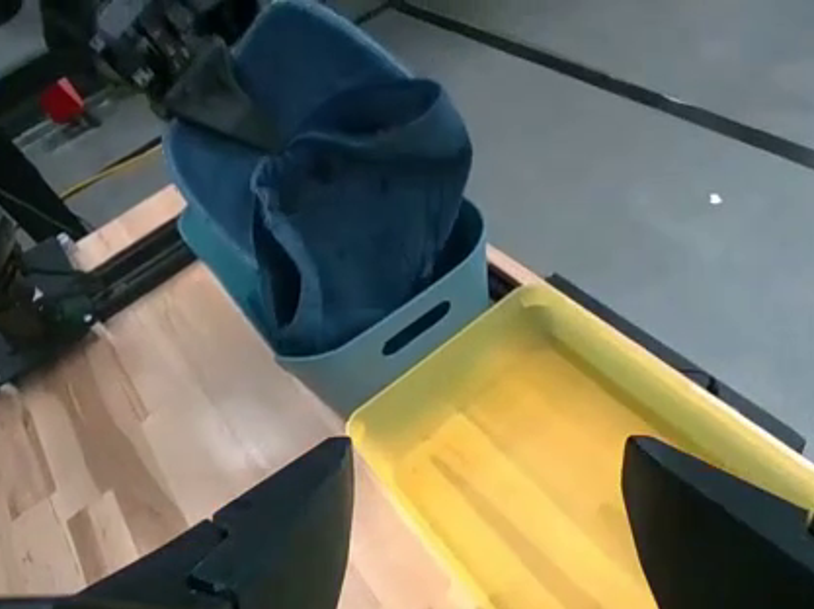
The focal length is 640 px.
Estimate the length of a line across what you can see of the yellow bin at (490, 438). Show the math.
True size ≈ 20.1 cm
Edges: (473, 587), (682, 378)
Size in pixels = sqrt((682 - 473)^2 + (587 - 378)^2) = 296 px
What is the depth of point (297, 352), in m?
0.497
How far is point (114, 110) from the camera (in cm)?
331.4
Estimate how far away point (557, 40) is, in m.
2.673
